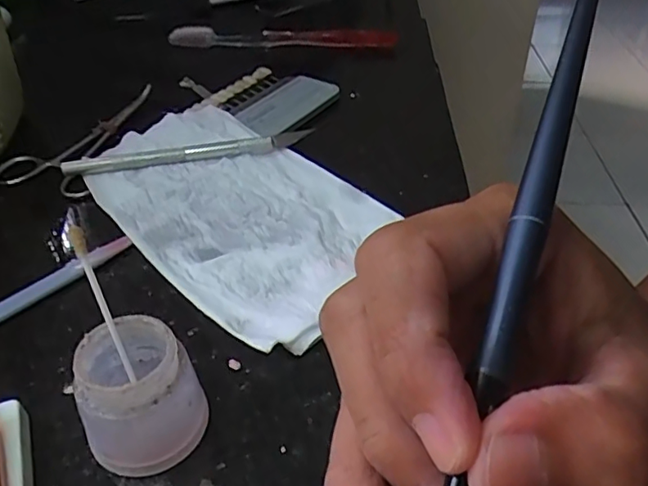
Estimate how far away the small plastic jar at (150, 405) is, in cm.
18.3
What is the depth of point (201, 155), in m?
0.309
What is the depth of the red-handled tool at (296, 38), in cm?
46.5
